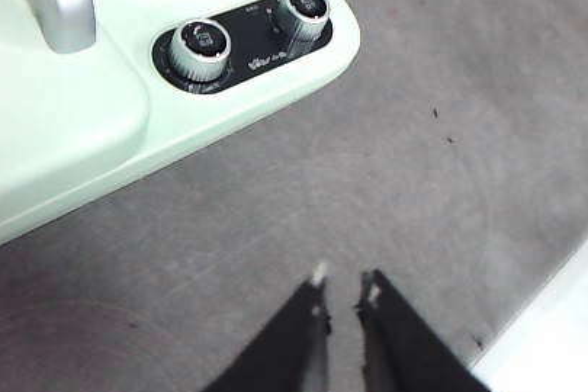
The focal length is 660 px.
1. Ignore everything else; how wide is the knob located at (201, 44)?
35 mm
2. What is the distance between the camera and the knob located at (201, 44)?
389 mm
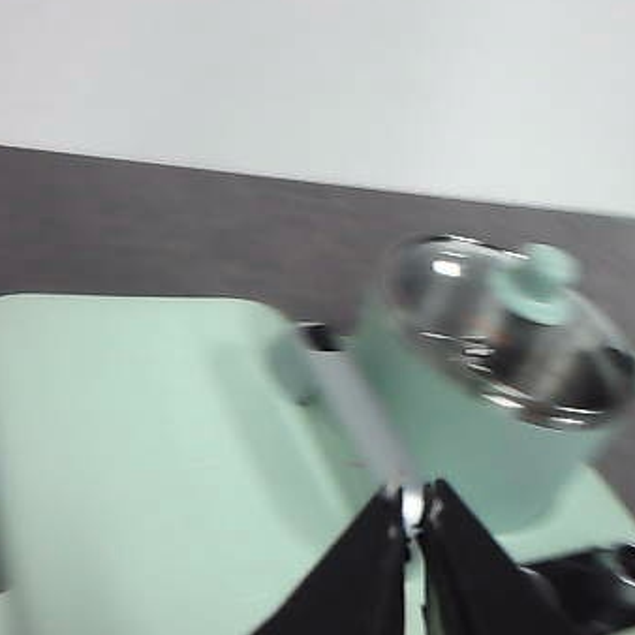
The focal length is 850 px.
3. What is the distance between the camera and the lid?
459 mm
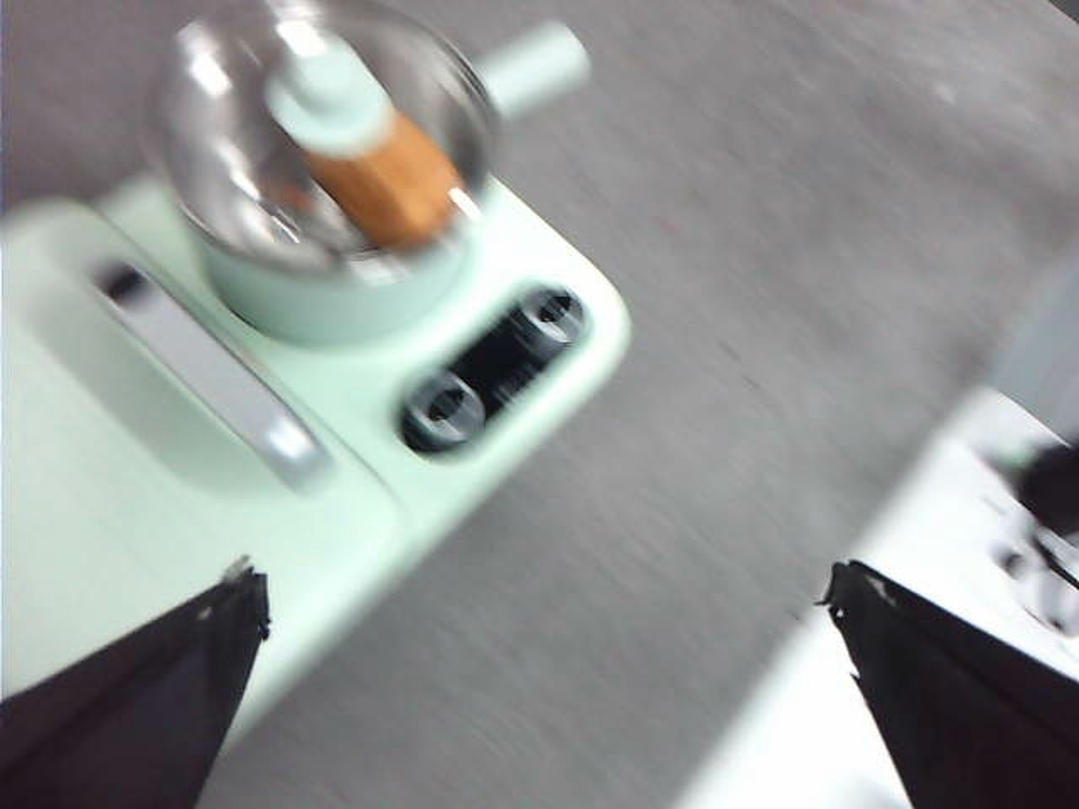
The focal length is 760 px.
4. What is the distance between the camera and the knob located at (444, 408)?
401 mm
